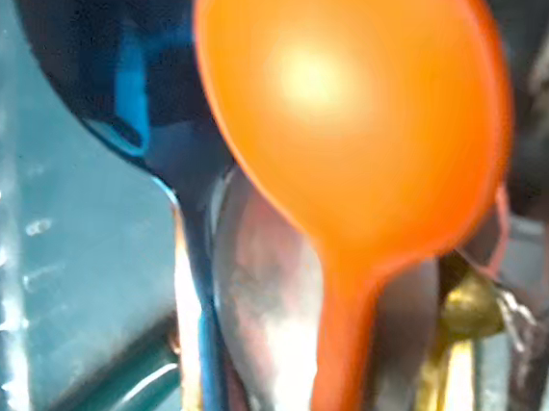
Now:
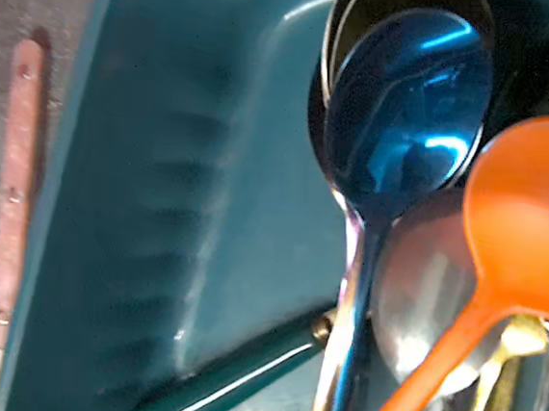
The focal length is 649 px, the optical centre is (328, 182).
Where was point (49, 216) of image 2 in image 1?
out of view
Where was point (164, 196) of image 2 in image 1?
out of view
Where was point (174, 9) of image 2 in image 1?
out of view
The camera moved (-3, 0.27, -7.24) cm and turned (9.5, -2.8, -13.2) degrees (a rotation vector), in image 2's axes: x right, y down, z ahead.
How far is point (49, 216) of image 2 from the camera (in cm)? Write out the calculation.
In image 1: out of view, so can't triangulate
Depth ≈ 17.3 cm
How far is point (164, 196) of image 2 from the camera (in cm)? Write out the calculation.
In image 1: out of view, so can't triangulate
Depth ≈ 20.7 cm
